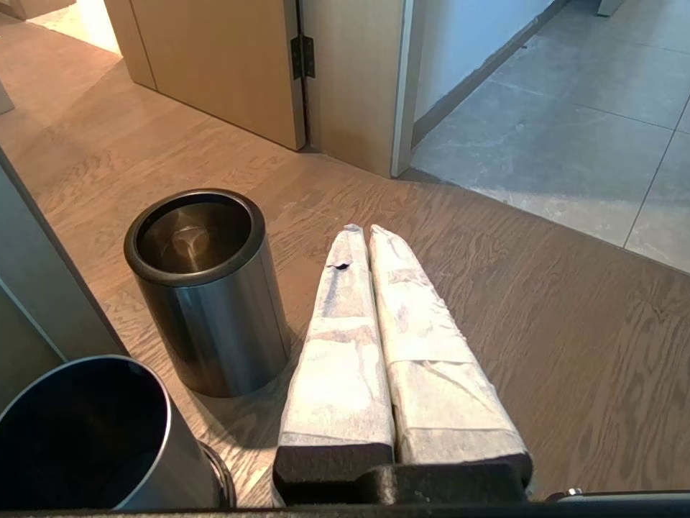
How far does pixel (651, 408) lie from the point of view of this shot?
Relative to the camera, pixel (651, 408) sits at a depth of 809 mm.
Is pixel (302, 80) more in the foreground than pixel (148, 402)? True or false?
False.
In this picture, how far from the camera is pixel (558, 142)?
The distance between the camera and pixel (558, 142) comes out to 1374 mm.
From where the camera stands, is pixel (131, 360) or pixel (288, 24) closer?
Looking at pixel (131, 360) and pixel (288, 24), what sits nearer the lens is pixel (131, 360).
